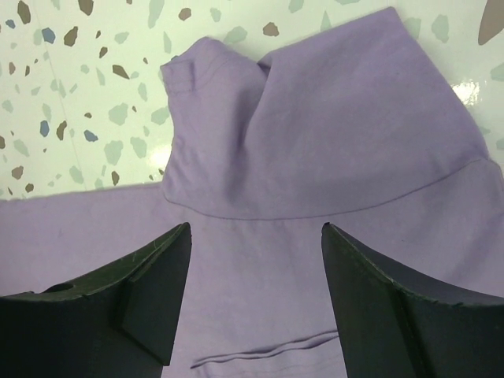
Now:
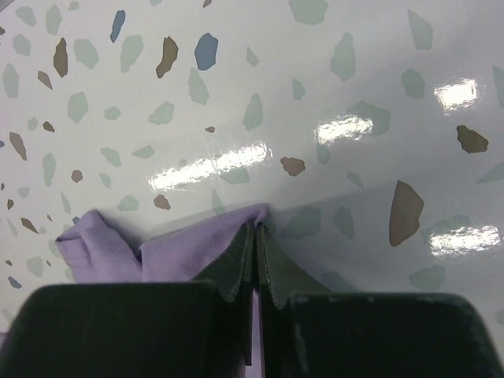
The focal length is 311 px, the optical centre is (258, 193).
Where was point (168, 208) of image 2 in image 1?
[277, 34]
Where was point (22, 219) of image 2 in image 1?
[114, 66]
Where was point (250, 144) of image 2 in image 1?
out of view
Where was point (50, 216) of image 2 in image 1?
[146, 58]
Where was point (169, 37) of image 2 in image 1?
out of view
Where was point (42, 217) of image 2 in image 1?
[137, 61]
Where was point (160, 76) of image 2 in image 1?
out of view
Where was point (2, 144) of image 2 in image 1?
out of view
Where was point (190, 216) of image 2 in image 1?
[297, 40]
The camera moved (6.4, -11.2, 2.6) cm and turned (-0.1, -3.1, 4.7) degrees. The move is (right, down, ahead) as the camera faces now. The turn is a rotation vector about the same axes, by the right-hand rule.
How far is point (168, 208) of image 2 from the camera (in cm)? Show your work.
Same point in image 1: (277, 34)
Lens distortion: small
With the camera's turn undone = (277, 34) rotated by (0.1, 3.1, -4.7) degrees = (281, 31)
Shift in y = 31 - 208 = -177 px
Pixels from centre = 31 - 193 = -162 px
Depth = (focal length * move down - pixels from centre * move ahead) / shift = (311 * (-11.2) - (-162) * 2.6) / (-177) = (-3483.2 - (-421.2)) / (-177) = -3062 / (-177) = 17.3 cm
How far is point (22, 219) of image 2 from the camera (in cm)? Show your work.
Same point in image 1: (114, 66)
Lens distortion: small
With the camera's turn undone = (114, 66) rotated by (0.1, 3.1, -4.7) degrees = (124, 80)
Shift in y = 80 - 219 = -139 px
Pixels from centre = 80 - 193 = -113 px
Depth = (focal length * move down - pixels from centre * move ahead) / shift = (311 * (-11.2) - (-113) * 2.6) / (-139) = (-3483.2 - (-293.8)) / (-139) = -3189.4 / (-139) = 22.9 cm
